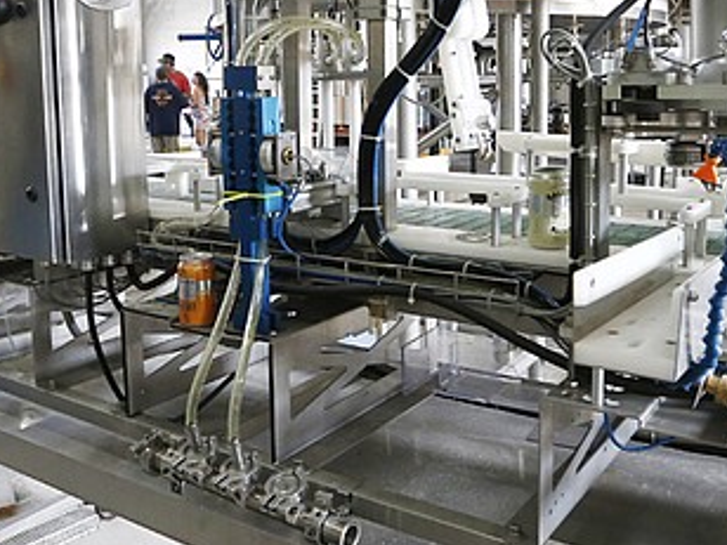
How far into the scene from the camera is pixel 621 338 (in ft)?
2.95

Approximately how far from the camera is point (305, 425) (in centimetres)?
128

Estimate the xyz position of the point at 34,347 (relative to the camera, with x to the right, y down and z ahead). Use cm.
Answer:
(-56, 12, 148)

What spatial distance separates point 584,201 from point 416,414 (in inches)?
21.1

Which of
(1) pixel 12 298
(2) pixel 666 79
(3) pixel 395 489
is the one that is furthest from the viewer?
(1) pixel 12 298

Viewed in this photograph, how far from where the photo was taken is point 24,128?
126cm

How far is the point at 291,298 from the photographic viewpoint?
4.28ft

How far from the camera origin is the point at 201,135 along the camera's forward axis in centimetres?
160

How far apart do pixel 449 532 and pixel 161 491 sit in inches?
17.0

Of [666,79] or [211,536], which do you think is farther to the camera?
[211,536]

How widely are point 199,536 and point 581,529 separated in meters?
0.51

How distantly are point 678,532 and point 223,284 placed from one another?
2.21 feet

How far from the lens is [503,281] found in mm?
1062

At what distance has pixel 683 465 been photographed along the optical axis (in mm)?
1215

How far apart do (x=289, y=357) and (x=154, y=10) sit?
40.0 ft

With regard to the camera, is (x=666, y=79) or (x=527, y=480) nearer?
(x=666, y=79)

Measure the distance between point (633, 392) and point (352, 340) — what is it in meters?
0.95

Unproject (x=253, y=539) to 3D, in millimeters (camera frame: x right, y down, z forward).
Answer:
(-138, 333, 1136)

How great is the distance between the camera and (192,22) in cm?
1216

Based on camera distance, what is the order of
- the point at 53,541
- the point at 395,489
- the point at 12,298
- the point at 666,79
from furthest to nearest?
the point at 53,541
the point at 12,298
the point at 395,489
the point at 666,79

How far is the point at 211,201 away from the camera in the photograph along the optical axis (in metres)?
1.50

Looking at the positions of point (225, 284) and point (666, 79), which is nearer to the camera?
point (666, 79)

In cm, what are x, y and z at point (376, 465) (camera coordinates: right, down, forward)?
(2, 26, 123)
